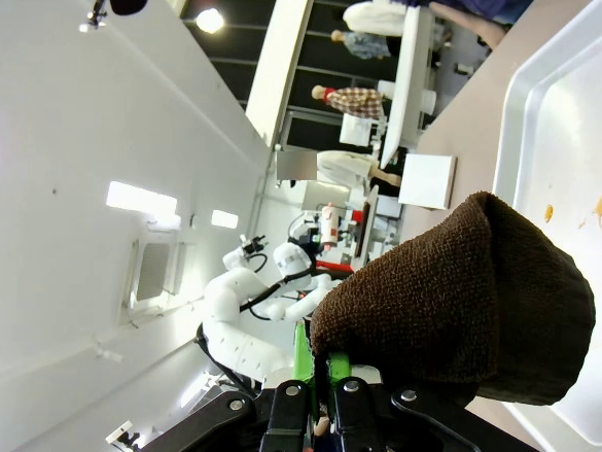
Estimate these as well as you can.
Q: Guess how far the cloth @ [462, 300] is from the lens. Tell me briefly.
A: Depth: 0.112 metres.
Q: How much further away from here is the spot at pixel [85, 263] than the spot at pixel [299, 406]? Tell me briefly.
A: The spot at pixel [85, 263] is farther by 2.110 metres.
Q: Roughly how much farther back than the spot at pixel [233, 405] is the spot at pixel [357, 38]? Tell me briefly.
A: My estimate is 4.522 metres.
